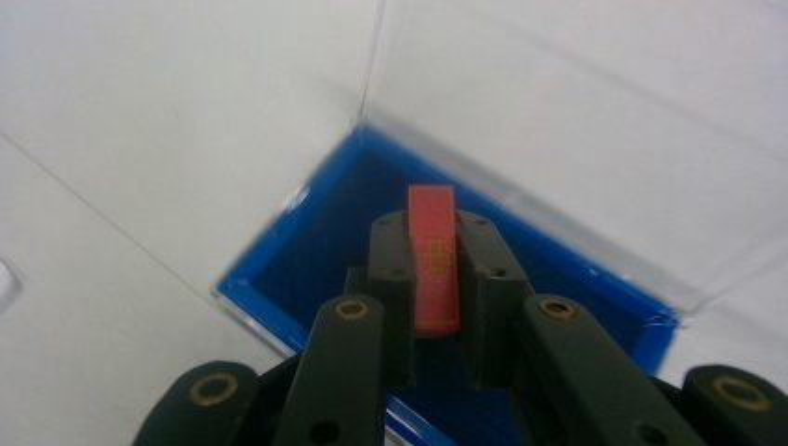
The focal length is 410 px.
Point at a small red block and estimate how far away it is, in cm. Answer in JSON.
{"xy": [432, 255], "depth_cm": 9.2}
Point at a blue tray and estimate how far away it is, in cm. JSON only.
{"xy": [307, 242], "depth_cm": 14.4}
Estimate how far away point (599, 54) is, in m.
0.20
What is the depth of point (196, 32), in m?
0.20
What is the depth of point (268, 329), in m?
0.13
